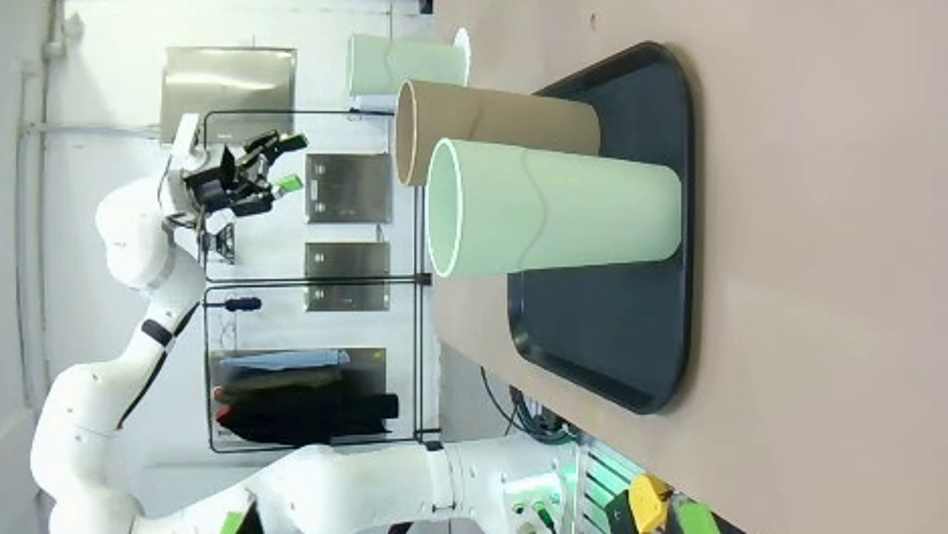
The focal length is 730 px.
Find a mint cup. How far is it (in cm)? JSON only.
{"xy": [512, 209], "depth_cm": 42.3}
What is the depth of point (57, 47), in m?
3.772
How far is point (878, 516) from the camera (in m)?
0.303
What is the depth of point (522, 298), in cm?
76.3
